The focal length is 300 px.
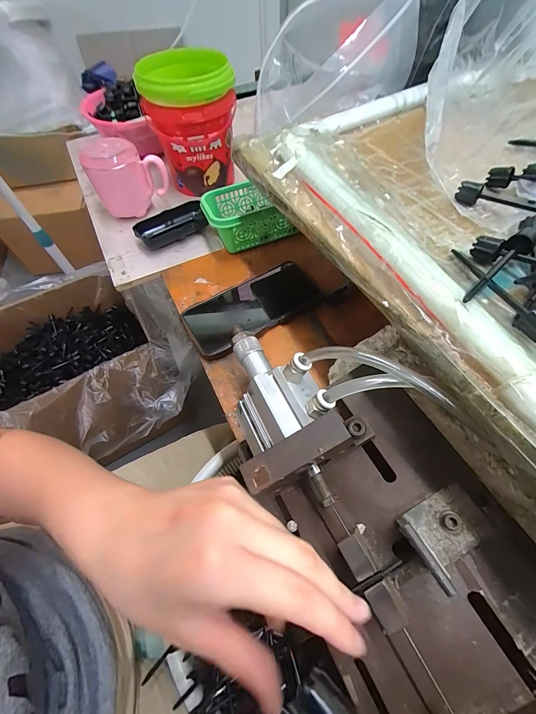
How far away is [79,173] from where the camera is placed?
1.884 ft

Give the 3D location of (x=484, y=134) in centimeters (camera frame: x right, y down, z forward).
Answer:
(21.0, -21.6, 28.6)

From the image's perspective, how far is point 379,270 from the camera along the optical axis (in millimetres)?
201

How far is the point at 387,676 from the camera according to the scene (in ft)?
0.59

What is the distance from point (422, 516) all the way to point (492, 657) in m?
0.08

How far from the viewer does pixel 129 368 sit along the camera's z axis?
659 millimetres

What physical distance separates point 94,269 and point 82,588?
0.73 m

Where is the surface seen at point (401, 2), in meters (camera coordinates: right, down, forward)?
(0.148, -0.395, 0.329)

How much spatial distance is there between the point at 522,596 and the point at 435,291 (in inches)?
7.43

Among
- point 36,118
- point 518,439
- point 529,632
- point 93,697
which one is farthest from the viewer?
point 36,118

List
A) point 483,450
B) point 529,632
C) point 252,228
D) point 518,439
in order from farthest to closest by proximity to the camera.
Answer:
point 252,228, point 483,450, point 529,632, point 518,439

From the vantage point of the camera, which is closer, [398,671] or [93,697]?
[398,671]

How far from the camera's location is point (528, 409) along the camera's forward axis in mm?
141

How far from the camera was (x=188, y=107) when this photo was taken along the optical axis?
39.3cm

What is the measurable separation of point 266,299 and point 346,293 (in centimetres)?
9.9

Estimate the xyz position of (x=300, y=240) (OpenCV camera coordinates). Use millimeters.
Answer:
(48, -172, 438)

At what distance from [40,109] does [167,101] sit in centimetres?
123.4

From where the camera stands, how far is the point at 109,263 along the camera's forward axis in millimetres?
433

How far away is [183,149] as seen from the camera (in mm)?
444

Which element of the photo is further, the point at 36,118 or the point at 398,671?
the point at 36,118

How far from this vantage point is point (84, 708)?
0.797 feet

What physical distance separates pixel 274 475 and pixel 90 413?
0.60 m
